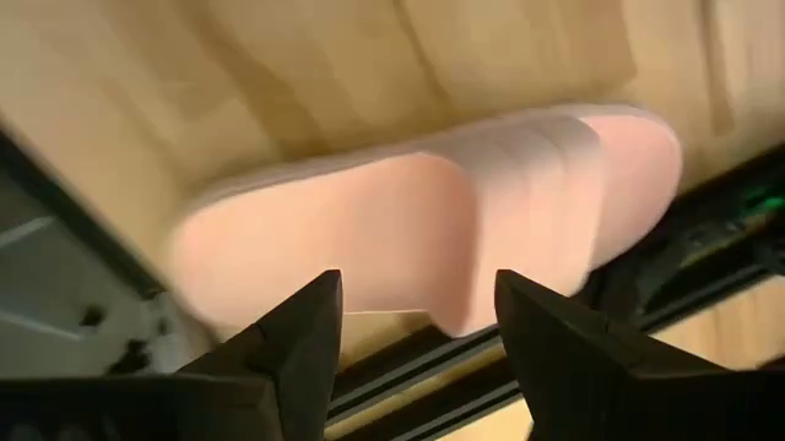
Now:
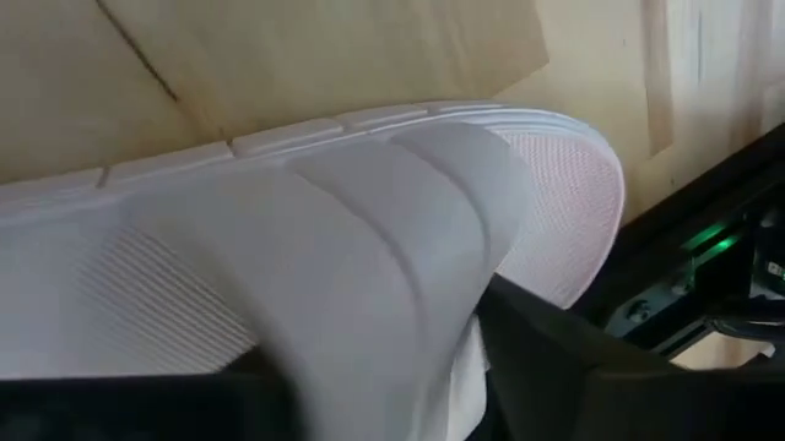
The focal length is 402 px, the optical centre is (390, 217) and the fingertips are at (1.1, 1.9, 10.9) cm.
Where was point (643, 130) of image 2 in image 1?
[706, 118]
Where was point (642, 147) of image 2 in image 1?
[707, 130]
